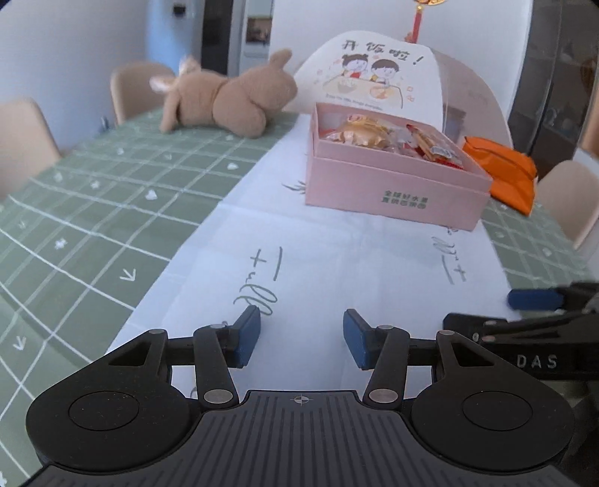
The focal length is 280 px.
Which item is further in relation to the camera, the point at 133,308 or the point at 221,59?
the point at 221,59

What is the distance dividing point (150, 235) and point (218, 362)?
0.585 ft

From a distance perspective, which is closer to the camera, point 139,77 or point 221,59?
point 139,77

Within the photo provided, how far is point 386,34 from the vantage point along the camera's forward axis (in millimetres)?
1395

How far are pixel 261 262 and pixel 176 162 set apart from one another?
0.212 metres

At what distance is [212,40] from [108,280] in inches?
147.82

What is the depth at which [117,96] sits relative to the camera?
26.15 inches

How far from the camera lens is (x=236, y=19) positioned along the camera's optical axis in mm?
2974

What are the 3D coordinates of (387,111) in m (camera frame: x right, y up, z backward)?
(0.158, 0.245, -0.448)

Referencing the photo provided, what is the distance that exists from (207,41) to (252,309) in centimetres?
371.2

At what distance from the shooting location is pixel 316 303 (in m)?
0.183

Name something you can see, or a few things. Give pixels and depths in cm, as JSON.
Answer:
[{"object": "white paper sheet", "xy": [337, 262], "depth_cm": 21.5}, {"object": "orange pouch", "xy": [502, 172], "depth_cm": 34.7}, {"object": "brown plush toy", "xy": [225, 101], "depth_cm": 37.8}, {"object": "green checked tablecloth", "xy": [94, 210], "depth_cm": 23.1}, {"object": "pink box", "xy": [389, 187], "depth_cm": 25.1}]

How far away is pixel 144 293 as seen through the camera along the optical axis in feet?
0.555

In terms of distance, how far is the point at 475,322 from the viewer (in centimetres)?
13.6

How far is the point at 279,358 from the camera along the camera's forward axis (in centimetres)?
15.0

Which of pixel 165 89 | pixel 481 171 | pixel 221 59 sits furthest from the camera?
pixel 221 59

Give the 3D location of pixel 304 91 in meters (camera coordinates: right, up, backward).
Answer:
(0.009, 0.317, -0.508)

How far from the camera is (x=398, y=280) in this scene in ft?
0.681
